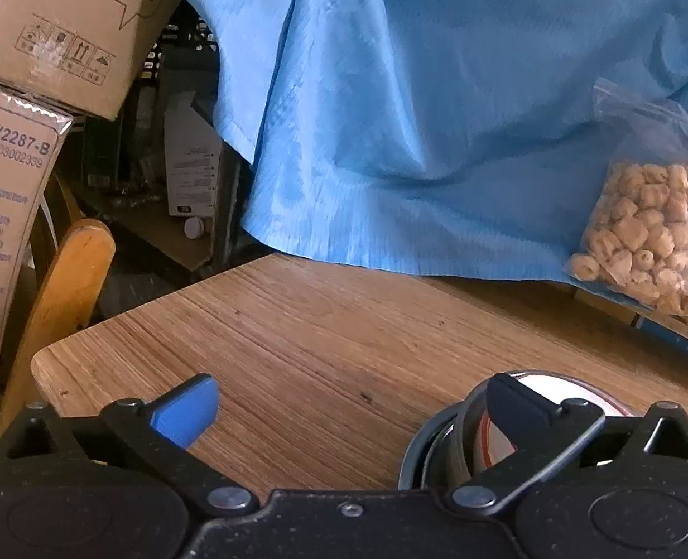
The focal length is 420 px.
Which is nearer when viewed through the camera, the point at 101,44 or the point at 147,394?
the point at 147,394

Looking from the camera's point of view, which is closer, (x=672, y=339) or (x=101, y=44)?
(x=101, y=44)

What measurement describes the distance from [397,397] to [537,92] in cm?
30.9

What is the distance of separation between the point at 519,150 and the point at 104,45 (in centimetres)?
41.0

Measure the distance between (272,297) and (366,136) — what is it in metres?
0.18

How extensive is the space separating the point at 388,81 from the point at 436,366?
0.25 metres

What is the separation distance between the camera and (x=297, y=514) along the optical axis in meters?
0.06

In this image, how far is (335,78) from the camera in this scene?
0.35 metres

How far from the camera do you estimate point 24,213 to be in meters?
0.25

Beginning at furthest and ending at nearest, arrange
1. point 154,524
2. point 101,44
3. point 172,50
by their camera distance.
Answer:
point 172,50 → point 101,44 → point 154,524

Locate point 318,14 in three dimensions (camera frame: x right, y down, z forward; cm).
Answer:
(-2.2, -22.1, 29.8)

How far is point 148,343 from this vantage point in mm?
241

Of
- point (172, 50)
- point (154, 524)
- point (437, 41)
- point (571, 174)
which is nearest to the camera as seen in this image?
point (154, 524)

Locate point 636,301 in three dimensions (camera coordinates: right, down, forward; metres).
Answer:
(0.272, 0.021, 0.320)

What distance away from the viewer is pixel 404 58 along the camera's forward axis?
0.36 metres

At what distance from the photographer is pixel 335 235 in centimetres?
41.5

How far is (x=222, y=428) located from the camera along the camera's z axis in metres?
0.20

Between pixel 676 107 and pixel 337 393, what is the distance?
0.42 meters

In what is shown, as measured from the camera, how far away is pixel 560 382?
176 millimetres

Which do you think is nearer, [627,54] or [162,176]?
[627,54]

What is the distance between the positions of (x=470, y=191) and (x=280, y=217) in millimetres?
207

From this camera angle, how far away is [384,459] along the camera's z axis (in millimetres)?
206

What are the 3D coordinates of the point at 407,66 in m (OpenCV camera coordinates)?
(0.061, -0.209, 0.370)
